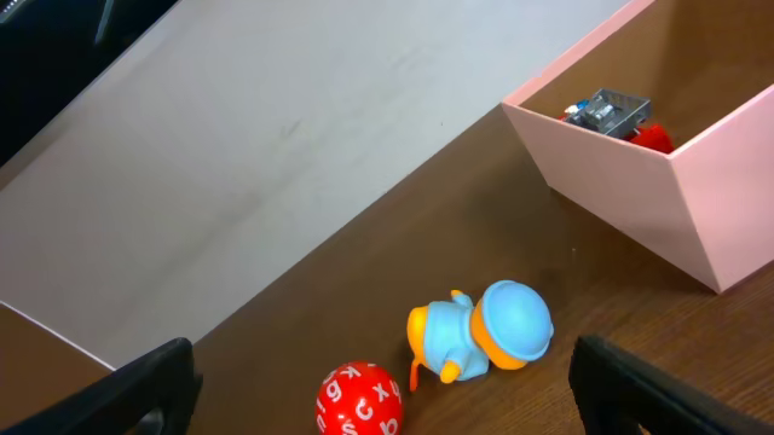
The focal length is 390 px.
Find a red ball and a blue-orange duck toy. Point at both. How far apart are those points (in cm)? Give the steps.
Red ball: pixel (358, 409), depth ≈ 26.1 cm
Blue-orange duck toy: pixel (463, 334), depth ≈ 27.7 cm
Difference across the image ≈ 8.6 cm
Depth difference = 27.7 - 26.1 = 1.6 cm
Total distance = √(difference across the image² + depth difference²) = √(8.6² + 1.6²) = 8.7 cm
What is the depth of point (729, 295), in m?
0.220
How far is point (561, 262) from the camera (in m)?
0.313
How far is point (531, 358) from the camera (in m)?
0.250
